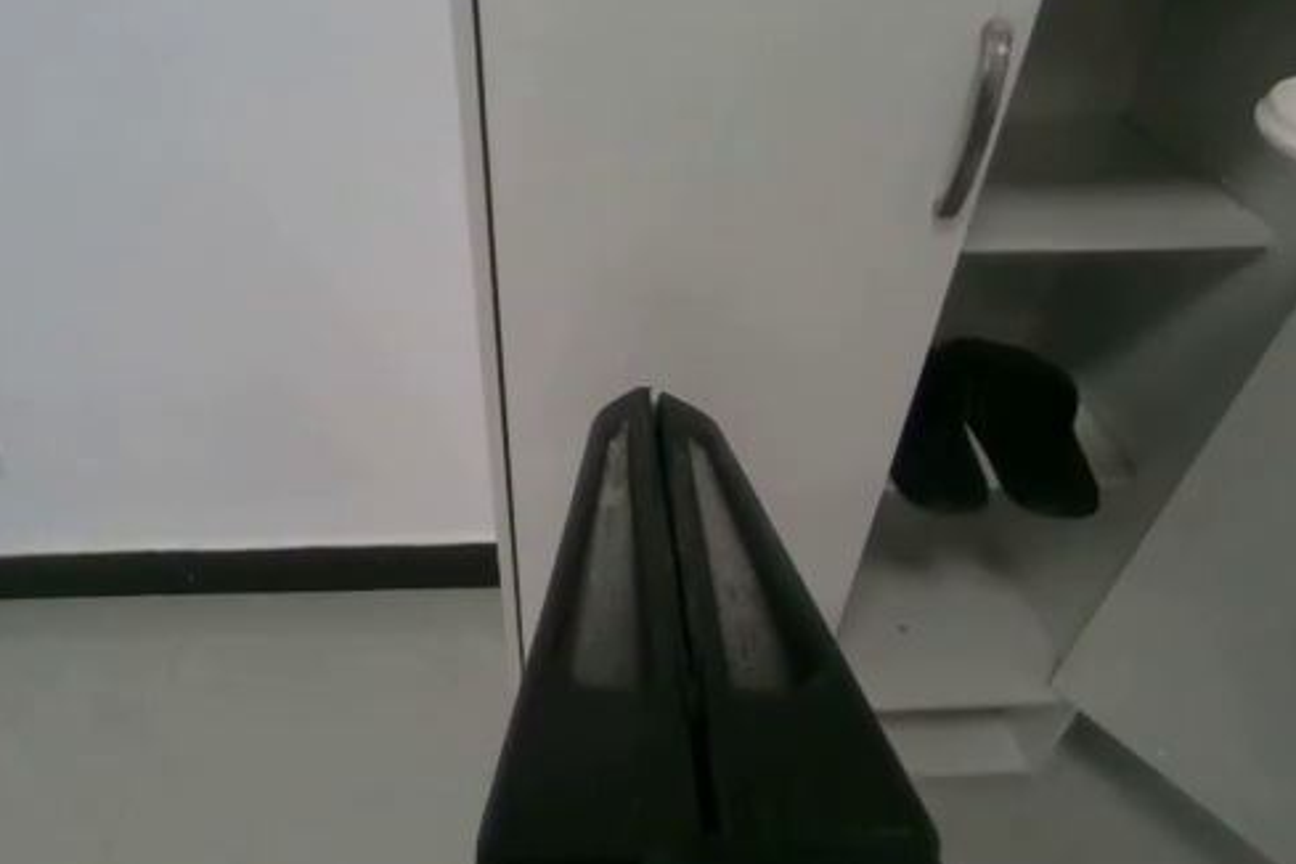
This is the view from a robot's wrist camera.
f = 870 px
Question: I'm curious how wide the black slipper at column 1024, row 396 is.
(a) 55 mm (b) 82 mm
Answer: (b) 82 mm

Question: What is the Euclidean distance between the black slipper at column 1024, row 396 and the small metal handle at column 995, row 35?
(a) 599 mm (b) 372 mm
Answer: (b) 372 mm

